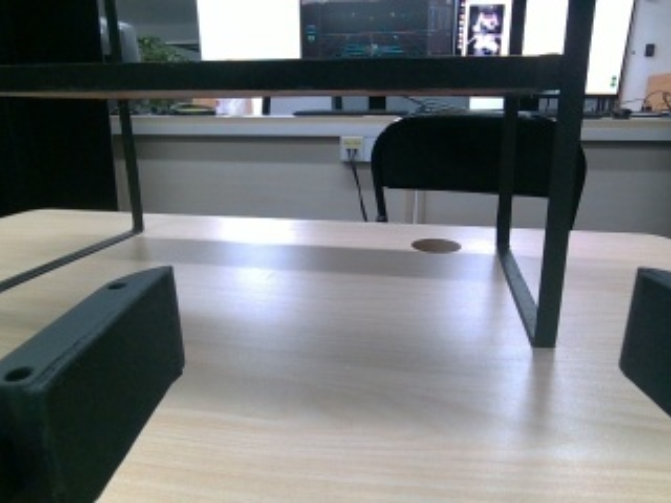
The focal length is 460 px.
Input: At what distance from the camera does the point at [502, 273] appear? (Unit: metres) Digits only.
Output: 0.510
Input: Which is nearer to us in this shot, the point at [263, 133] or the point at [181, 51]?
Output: point at [263, 133]
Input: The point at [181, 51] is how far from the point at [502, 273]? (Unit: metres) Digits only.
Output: 4.770
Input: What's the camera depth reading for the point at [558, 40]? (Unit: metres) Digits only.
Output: 1.623
